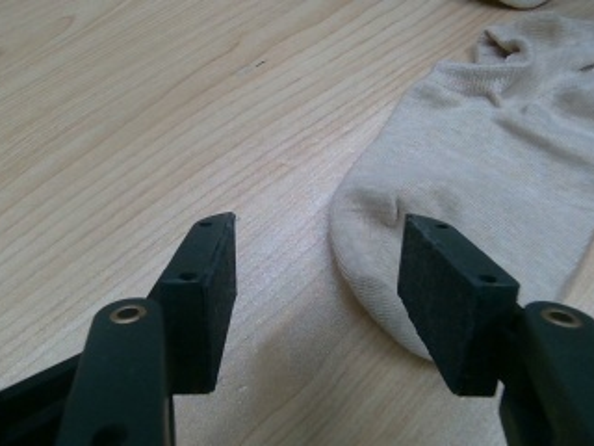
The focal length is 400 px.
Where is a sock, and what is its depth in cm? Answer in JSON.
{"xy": [500, 155], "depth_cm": 15.7}
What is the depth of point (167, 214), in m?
0.155
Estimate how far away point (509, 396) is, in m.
0.068
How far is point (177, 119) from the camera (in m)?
0.181
